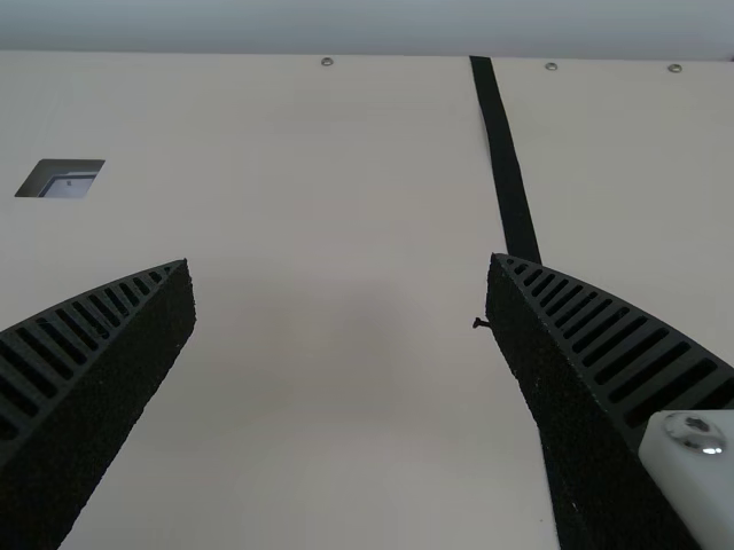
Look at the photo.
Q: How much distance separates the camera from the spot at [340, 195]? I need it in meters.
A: roughly 0.390 meters
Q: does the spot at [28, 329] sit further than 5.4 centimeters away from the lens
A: yes
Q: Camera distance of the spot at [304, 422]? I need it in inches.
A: roughly 10.7 inches
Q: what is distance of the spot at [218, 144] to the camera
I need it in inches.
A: roughly 17.0 inches
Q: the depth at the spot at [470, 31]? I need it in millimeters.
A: roughly 555 millimeters
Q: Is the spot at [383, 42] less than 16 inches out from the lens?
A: no
